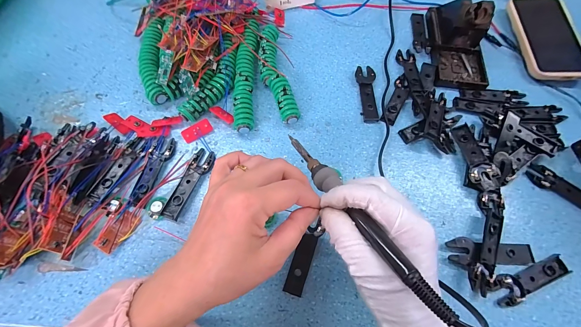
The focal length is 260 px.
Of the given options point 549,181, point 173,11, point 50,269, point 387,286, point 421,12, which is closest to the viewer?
point 387,286

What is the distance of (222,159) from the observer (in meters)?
0.23

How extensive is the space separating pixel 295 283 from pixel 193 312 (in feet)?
0.42

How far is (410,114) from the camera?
0.36 meters

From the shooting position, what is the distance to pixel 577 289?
27.8cm

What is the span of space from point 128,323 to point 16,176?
0.27m

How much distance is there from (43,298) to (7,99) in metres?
0.28

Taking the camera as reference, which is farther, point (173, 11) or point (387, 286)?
point (173, 11)

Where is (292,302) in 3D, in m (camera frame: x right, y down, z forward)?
(0.002, 0.144, 0.270)

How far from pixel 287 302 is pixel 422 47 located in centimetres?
41.2

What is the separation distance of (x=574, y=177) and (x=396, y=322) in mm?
341

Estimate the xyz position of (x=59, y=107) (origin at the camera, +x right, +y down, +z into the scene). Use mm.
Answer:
(-323, -78, 363)

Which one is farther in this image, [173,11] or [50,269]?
[173,11]

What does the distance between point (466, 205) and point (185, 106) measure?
14.64 inches

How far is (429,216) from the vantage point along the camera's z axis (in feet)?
1.01

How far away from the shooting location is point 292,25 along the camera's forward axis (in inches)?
17.11

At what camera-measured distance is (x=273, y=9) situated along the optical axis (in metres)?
0.45

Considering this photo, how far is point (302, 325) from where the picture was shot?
261 millimetres

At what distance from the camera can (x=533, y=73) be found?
39.0 cm

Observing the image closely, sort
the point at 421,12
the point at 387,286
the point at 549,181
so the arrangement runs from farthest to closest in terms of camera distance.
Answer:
the point at 421,12, the point at 549,181, the point at 387,286

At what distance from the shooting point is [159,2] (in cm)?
38.7

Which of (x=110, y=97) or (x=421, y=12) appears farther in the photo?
(x=421, y=12)

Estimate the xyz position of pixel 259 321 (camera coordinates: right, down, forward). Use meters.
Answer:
(-0.032, 0.159, 0.262)
